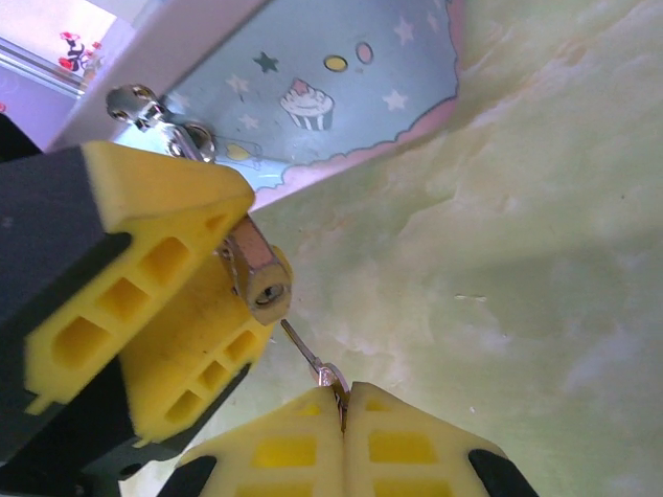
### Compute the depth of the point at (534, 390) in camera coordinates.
115 millimeters from the camera.

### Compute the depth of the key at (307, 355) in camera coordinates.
171 millimeters from the camera.

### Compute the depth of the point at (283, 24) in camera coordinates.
113 millimeters from the camera.

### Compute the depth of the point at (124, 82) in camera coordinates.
130 millimeters from the camera.

